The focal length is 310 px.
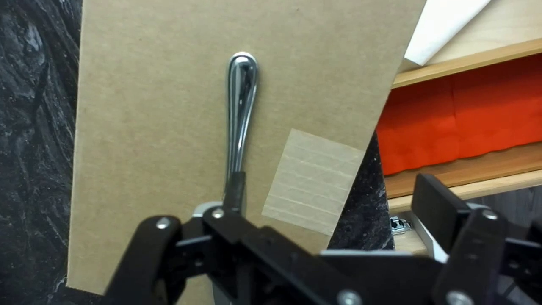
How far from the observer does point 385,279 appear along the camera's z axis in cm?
8.6

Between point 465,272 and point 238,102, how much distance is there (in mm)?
164

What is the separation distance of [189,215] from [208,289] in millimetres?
76

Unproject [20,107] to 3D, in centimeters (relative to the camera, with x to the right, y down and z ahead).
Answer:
(-25.5, -4.6, 31.3)

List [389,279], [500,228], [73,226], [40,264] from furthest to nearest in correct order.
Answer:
[40,264] > [73,226] > [500,228] > [389,279]

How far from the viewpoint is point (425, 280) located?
0.279 ft

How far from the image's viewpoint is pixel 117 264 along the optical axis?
272 mm

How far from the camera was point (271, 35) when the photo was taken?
202 millimetres

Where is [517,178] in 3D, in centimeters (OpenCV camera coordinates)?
(31.7, 3.2, 40.3)

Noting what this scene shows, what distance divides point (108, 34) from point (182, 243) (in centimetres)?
16.7

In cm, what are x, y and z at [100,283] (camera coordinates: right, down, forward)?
(-15.6, 11.8, 28.0)

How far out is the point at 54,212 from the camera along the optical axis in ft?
1.16

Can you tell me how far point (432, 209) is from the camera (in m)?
0.14

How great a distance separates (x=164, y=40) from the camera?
20.6cm

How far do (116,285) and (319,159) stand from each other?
0.17 metres

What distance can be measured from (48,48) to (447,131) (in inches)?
19.23

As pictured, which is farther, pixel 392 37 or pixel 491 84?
pixel 491 84

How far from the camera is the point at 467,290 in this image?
0.235 ft

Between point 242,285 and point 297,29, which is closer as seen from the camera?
point 242,285

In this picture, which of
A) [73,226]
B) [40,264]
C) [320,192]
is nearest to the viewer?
[320,192]

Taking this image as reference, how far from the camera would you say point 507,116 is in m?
0.43

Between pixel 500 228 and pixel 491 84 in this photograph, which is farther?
pixel 491 84

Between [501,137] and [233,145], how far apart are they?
417mm
